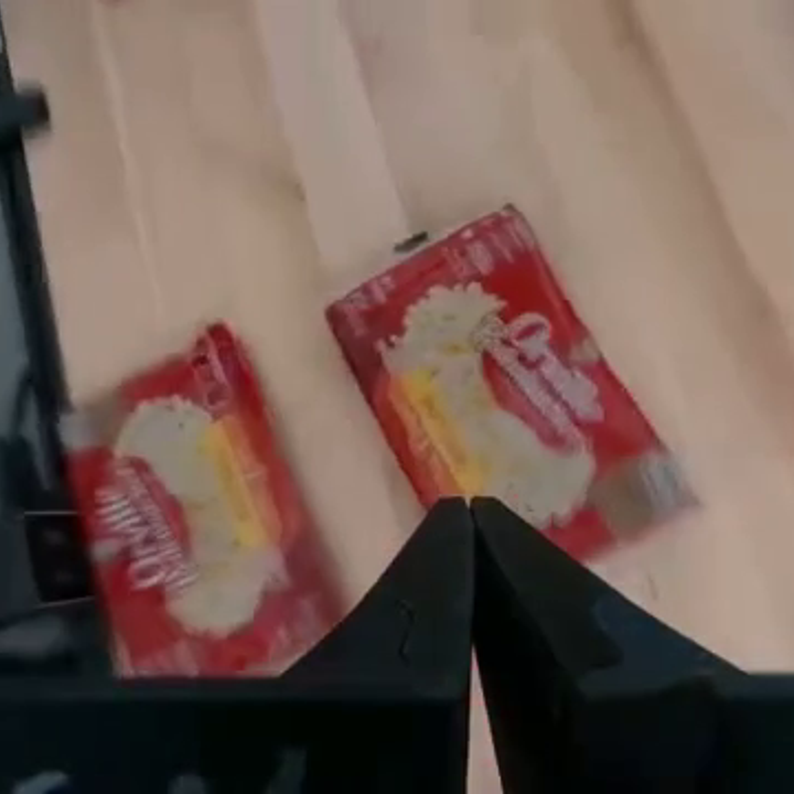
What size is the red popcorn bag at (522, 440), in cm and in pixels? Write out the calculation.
Physical size ~ 15.7 cm
Opposite edges: (408, 256), (592, 552)
Size in pixels = sqrt((592 - 408)**2 + (552 - 256)**2) = 349 px
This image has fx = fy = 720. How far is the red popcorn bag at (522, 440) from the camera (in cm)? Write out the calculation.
Depth = focal length * physical size / size in pixels = 720 * 15.7 / 349 = 32.4 cm
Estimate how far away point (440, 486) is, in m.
0.313
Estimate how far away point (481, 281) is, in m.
0.328
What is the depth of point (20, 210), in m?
0.404
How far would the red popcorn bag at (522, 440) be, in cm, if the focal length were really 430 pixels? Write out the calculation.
Depth = focal length * physical size / size in pixels = 430 * 15.7 / 349 = 19.3 cm
